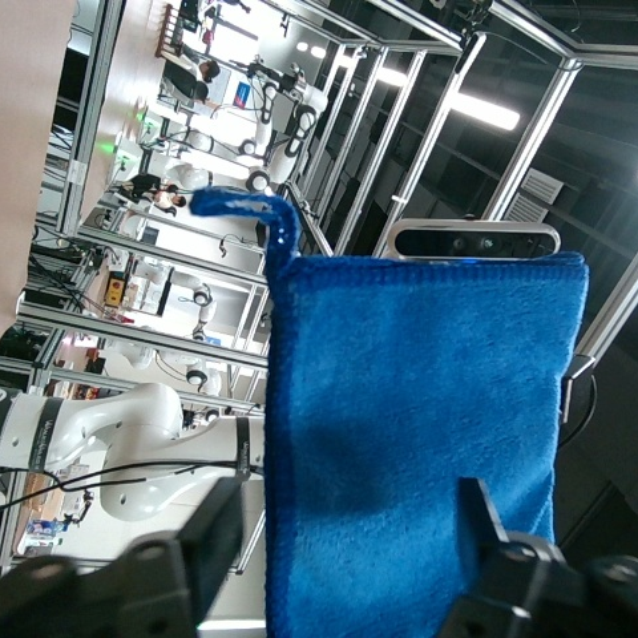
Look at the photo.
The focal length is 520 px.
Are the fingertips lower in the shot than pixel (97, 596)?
No.
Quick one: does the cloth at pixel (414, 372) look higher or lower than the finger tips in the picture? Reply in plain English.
In the picture, the cloth at pixel (414, 372) appears higher than the finger tips.
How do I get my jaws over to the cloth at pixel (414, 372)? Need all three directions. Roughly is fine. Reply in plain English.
Head 1 inch to the right, 2 inches up and 0 inches back.
